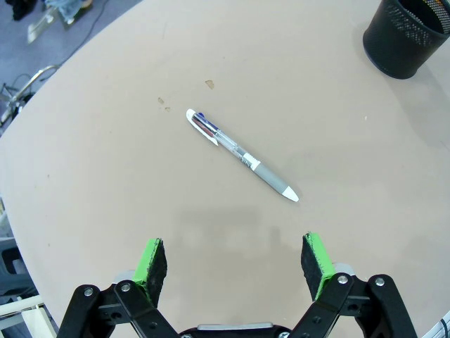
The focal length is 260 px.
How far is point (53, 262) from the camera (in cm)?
27.1
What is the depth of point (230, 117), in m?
0.26
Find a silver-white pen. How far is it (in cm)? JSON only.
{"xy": [242, 155], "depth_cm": 24.3}
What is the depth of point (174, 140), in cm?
26.2
